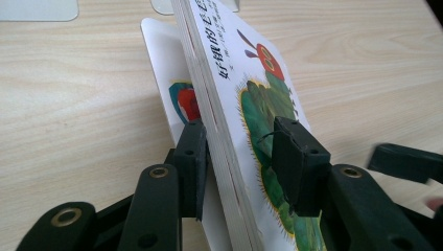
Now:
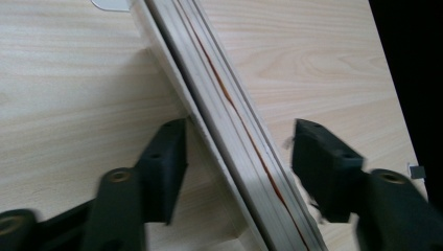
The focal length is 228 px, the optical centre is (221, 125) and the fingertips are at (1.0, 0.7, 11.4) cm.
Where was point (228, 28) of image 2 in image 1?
[271, 20]
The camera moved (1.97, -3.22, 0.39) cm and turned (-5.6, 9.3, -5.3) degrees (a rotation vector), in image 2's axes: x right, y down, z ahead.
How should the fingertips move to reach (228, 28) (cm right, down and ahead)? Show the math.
Match in image 1: (271, 20)
Lens distortion: small
With the camera's turn undone = (271, 20) rotated by (5.6, -9.3, 5.3) degrees = (245, -2)
Parallax in y = -2 - 28 = -30 px
Pixels from centre = -2 - 125 = -127 px
Depth = (focal length * move down - pixels from centre * move ahead) / parallax = (228 * (-3.22) - (-127) * 0.39) / (-30) = (-734.16 - (-49.53)) / (-30) = -684.63 / (-30) = 22.8 cm
Right of the camera = (x - centre x) * depth / focal length = (228 - 221) * 22.8 / 228 = 0.7 cm
Down from the camera = (y - centre y) * depth / focal length = (28 - 125) * 22.8 / 228 = -9.7 cm
From the fingertips = (right, down, depth) - fingertips = (0.7, -9.7, 22.8) - (1.0, 0.7, 11.4) = (-0.3, -10.4, 11.4) cm
Between the fingers? no
